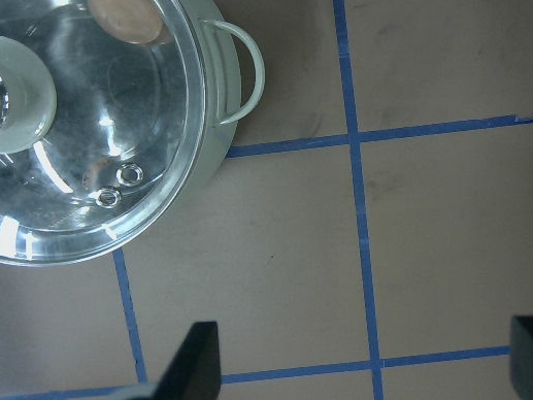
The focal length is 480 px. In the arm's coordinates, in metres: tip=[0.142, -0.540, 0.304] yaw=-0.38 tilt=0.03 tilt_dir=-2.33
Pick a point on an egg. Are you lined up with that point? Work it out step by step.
Egg: pixel (127, 13)
Going straight down, the gripper lands at: (341, 176)
Offset right in the picture ≈ -0.165 m
Offset up in the picture ≈ 0.142 m
Picture right, in the arm's axes = (cos(yaw), sin(yaw)) = (cos(-0.38), sin(-0.38)) = (0.929, -0.371)
Picture up, in the arm's axes = (-sin(yaw), cos(yaw)) = (0.371, 0.929)
Move = offset right × picture right + offset up × picture up = -0.165 × (0.929, -0.371) + 0.142 × (0.371, 0.929) = (-0.101, 0.193) m
New position = tip + move = (0.142, -0.540) + (-0.101, 0.193) = (0.041, -0.347) m
Distance to move = √((-0.101)² + 0.193²) = 0.218 m
Lined up (within 0.02 m)? 0.218 ≥ 0.02, so no
